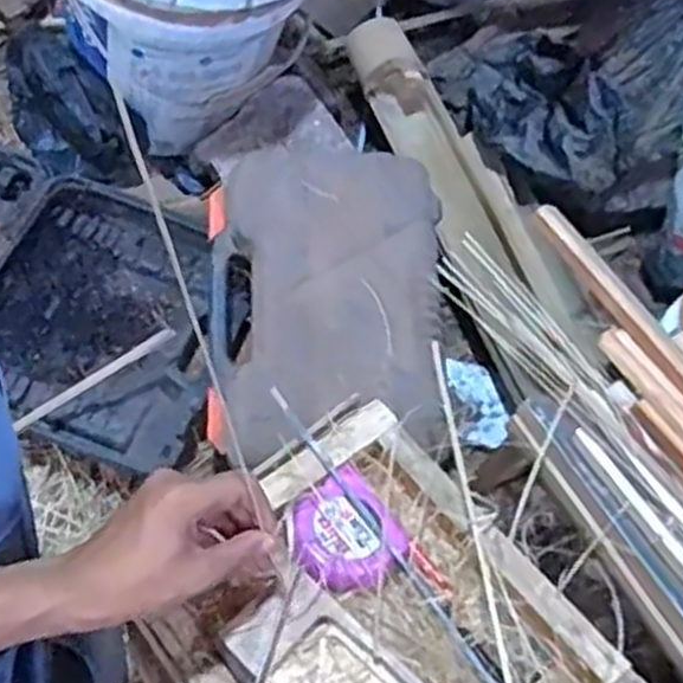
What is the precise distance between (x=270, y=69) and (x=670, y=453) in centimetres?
68.0

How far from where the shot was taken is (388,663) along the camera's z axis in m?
0.591

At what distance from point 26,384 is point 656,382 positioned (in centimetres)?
61.0

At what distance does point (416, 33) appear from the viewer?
1.358 m

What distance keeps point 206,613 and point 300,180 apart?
1.556ft

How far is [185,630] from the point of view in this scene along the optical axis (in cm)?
60.4

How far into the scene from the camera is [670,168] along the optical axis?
1153 mm

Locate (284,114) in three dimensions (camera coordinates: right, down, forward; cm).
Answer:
(-7.6, -29.6, 112.4)

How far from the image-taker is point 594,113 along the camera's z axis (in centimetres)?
106.2

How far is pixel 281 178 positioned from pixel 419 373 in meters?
0.246

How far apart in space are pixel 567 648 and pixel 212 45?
2.208 feet

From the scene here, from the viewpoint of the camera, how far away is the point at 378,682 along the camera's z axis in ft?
1.942

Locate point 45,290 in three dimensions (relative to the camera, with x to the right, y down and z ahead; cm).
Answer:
(-33.7, -5.8, 96.7)

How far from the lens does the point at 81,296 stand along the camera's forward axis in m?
0.981

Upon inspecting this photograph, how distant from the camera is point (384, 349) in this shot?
88.8 centimetres

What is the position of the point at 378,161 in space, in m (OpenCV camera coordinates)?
(0.037, -0.196, 0.952)

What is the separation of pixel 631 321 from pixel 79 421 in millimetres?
537

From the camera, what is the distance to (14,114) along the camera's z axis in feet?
3.788
